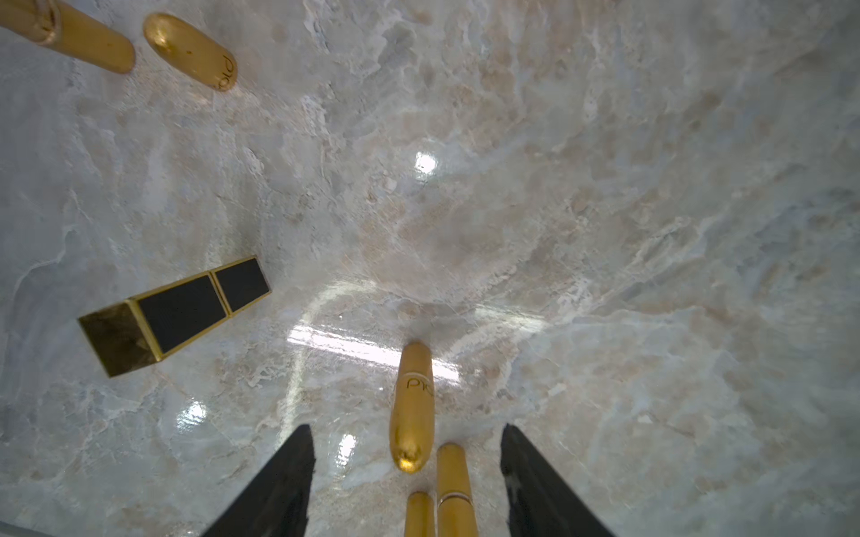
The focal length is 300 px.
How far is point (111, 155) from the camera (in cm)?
16.7
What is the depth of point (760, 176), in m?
0.149
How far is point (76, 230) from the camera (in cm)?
17.7
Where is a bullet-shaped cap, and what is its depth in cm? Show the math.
Pixel: (452, 472)
Opposite edges: (454, 443), (454, 496)
Size in pixels = 496 - 443 = 53 px
Real size ~ 3.0 cm
Depth = focal length * real size / size in pixels = 300 * 3.0 / 53 = 17.0 cm
